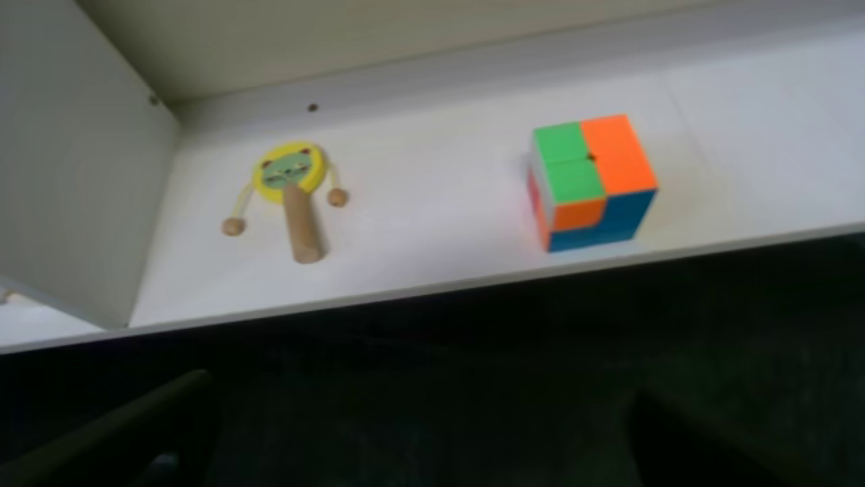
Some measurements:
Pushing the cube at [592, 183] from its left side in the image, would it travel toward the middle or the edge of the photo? the edge
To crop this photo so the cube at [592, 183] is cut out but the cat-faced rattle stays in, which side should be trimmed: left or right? right
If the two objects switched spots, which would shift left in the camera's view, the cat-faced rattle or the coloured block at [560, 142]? the coloured block
